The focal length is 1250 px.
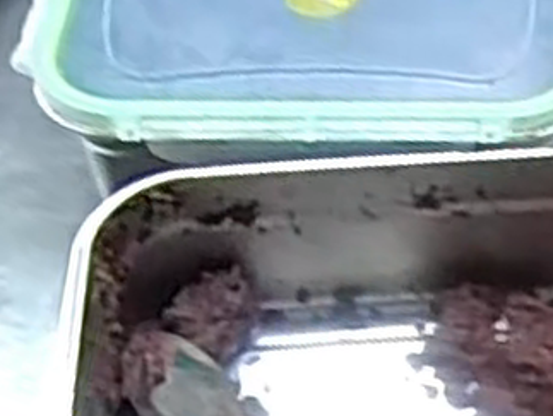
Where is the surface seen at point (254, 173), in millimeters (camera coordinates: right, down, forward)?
(-10, -16, 580)

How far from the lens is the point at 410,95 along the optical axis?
0.60m

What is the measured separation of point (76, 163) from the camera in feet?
2.32

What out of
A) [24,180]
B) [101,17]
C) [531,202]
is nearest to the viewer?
[531,202]

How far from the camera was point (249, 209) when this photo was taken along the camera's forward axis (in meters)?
0.60

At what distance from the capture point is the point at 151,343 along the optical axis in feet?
1.88

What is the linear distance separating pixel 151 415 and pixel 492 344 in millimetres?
166

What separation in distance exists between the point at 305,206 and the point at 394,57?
0.09 metres

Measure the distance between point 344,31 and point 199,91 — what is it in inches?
3.25

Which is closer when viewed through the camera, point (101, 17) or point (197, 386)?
point (197, 386)

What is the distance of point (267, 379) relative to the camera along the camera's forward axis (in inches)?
23.52

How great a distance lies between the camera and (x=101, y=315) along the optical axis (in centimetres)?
55.4

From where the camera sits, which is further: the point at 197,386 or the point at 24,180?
the point at 24,180

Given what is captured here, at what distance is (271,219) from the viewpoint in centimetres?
60.3

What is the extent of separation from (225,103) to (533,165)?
0.15 meters

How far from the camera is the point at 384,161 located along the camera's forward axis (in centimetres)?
57.5

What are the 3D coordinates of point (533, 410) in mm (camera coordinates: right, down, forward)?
(123, 97, 591)

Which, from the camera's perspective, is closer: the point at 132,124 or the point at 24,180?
the point at 132,124

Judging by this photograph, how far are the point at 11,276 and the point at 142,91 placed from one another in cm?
13.2

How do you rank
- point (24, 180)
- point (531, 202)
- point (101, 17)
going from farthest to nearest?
point (24, 180) → point (101, 17) → point (531, 202)

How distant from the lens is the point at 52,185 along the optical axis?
0.70 m

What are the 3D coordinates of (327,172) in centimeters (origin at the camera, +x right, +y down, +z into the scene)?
(2.4, -1.7, 57.7)
